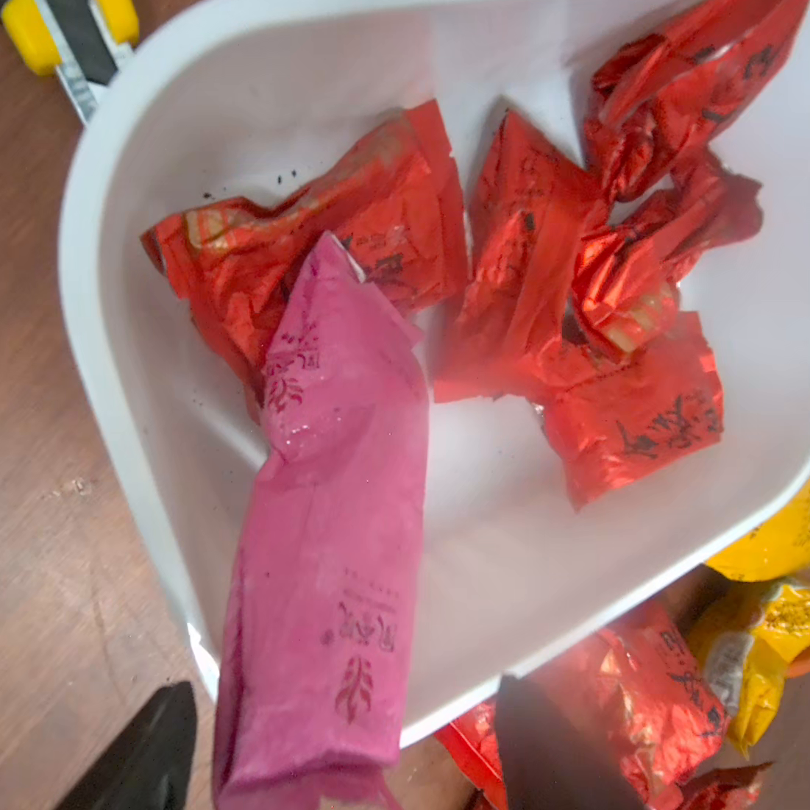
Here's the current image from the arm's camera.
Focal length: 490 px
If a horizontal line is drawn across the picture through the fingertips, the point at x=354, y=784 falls below it.
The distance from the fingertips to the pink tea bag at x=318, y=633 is 0.6 in.
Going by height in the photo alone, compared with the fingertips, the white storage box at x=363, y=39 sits higher.
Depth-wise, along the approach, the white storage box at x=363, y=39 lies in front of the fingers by 2.3 in.
